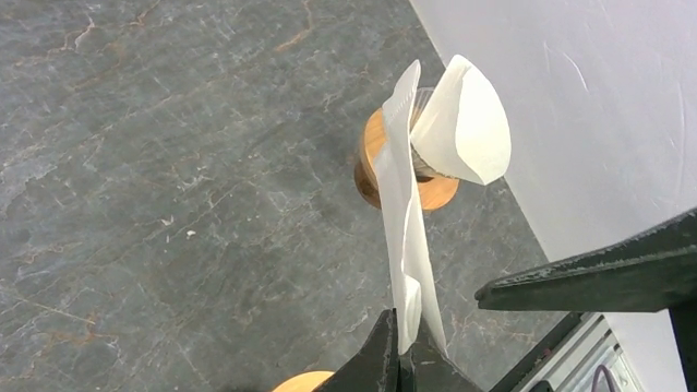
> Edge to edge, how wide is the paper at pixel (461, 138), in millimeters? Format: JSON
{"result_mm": 91}
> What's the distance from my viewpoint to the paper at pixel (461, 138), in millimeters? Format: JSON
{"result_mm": 402}
